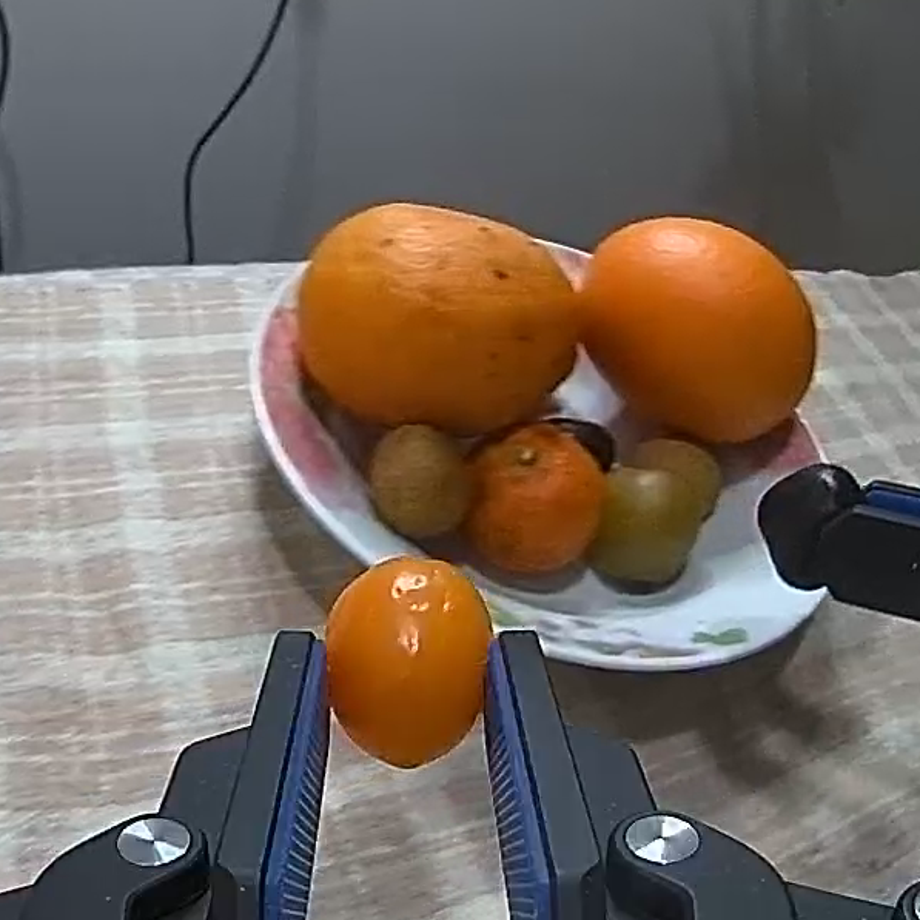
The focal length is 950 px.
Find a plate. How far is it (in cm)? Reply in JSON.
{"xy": [729, 606], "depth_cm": 23.4}
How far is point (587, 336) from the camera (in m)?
0.27
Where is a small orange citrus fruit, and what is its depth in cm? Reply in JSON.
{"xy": [541, 487], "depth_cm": 23.1}
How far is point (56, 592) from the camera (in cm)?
21.3
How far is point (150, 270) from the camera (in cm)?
32.1
